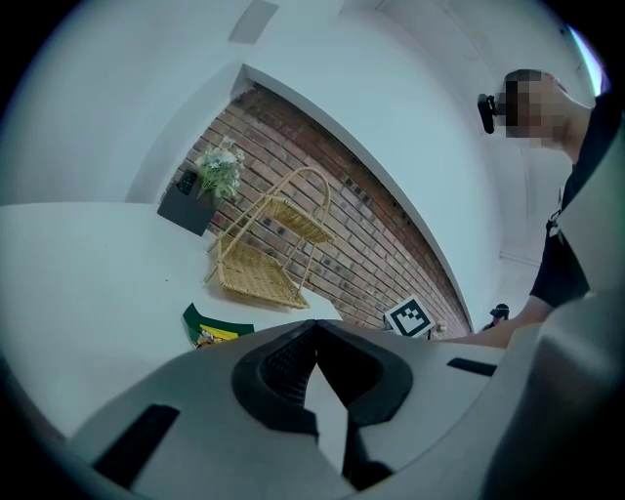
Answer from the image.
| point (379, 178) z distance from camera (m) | 0.699 |
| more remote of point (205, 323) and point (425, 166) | point (425, 166) |
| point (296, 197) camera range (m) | 0.670 |
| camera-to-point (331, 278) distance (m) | 0.809 |
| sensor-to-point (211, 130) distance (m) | 0.485 |
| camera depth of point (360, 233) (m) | 0.804 |
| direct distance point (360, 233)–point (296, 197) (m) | 0.402 |
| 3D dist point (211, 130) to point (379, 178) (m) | 0.859 |
